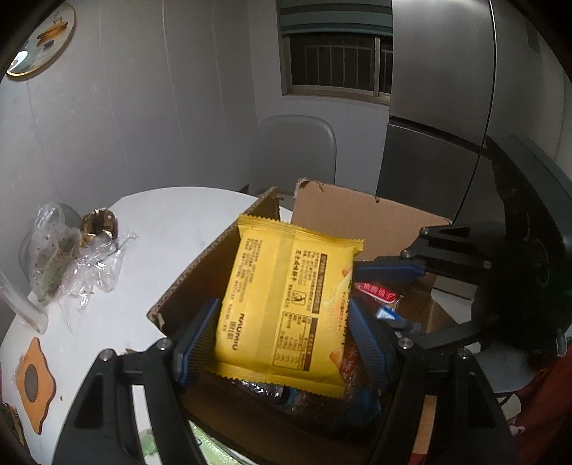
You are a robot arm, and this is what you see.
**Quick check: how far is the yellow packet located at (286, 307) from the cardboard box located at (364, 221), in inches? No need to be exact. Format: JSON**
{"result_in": 4}

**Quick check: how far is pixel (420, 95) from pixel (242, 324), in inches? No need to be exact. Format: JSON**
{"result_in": 36}

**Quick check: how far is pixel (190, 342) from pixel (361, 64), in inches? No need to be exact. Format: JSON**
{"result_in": 71}

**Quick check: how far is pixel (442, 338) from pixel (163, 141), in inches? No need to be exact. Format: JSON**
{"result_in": 54}

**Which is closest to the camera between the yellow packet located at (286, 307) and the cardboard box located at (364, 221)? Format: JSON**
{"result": "yellow packet"}

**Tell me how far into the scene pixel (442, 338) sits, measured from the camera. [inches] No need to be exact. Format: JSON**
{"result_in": 3}

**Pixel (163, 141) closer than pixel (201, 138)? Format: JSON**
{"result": true}

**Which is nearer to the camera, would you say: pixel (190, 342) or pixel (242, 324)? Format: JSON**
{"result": "pixel (190, 342)"}

